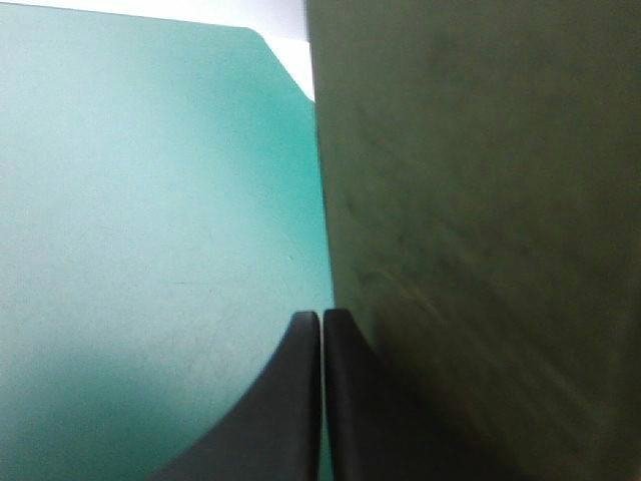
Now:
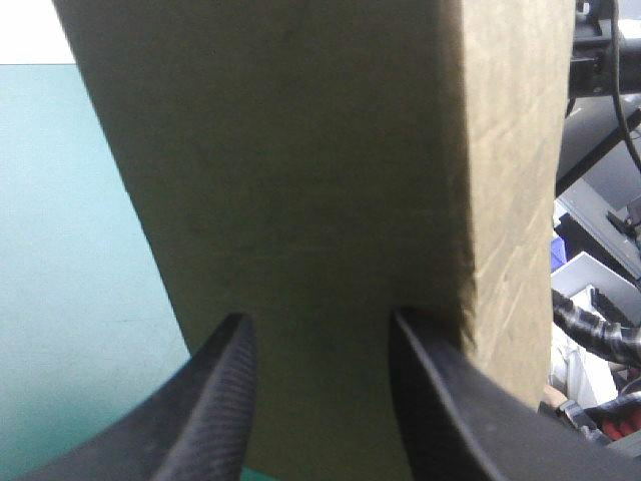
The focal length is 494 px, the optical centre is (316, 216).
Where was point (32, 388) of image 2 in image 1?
[94, 342]
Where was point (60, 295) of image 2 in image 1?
[120, 251]
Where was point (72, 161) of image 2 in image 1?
[130, 117]
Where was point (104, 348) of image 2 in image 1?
[162, 308]
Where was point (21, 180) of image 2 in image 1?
[82, 132]
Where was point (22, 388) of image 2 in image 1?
[84, 341]
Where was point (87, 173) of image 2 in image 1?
[144, 131]
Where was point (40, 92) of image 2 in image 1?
[99, 44]
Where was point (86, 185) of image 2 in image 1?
[144, 143]
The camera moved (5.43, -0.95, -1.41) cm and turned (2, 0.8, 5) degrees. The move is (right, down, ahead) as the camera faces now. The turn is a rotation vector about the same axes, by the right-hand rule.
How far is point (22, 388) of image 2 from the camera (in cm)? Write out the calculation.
Same point in image 1: (84, 341)
Lens distortion: small
Without the rotation = (84, 341) rotated by (-2, -0.8, -5) degrees = (86, 381)
Parallax in x = 86 − 22 = 64 px
Pixels from centre = 86 − 316 = -230 px
Depth = (focal length × move right − pixels from centre × move ahead) ÷ parallax = (494 × 5.43 − (-230) × (-1.41)) ÷ 64 = (2682.42 − 324.3) ÷ 64 = 2358.12 ÷ 64 = 36.8 cm
